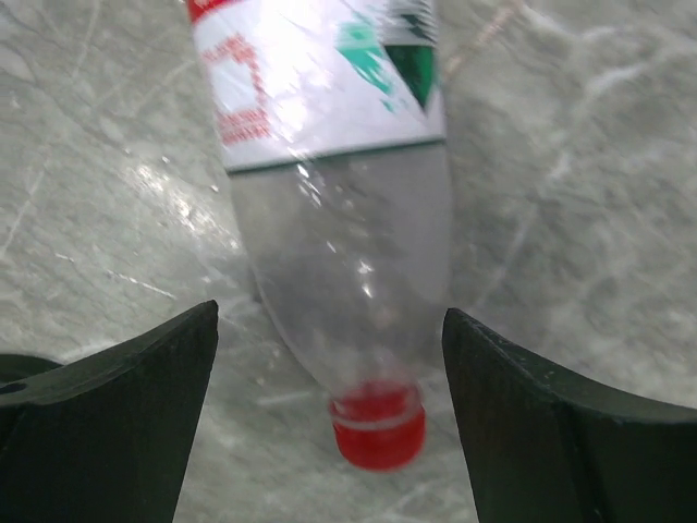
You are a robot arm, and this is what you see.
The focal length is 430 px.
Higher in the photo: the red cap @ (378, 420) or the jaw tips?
The jaw tips.
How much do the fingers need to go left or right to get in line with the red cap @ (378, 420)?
Right by 1.6 centimeters.
